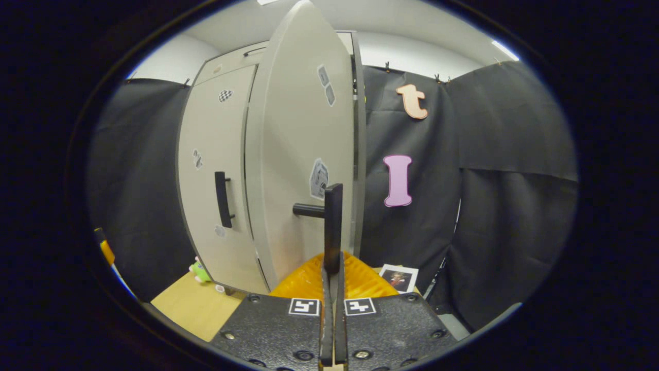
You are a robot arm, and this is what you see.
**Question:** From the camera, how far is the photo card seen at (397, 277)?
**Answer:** roughly 20.7 centimetres

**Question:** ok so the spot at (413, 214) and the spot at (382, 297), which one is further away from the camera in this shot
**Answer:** the spot at (413, 214)

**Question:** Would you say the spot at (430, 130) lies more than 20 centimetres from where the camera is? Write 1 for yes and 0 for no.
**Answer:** 1

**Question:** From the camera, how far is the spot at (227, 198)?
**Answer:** roughly 12.6 centimetres

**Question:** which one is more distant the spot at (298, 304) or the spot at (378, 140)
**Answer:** the spot at (378, 140)

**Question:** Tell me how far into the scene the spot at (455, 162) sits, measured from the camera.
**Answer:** roughly 30.9 centimetres

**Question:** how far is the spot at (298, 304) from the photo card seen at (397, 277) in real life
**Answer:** roughly 21.0 centimetres

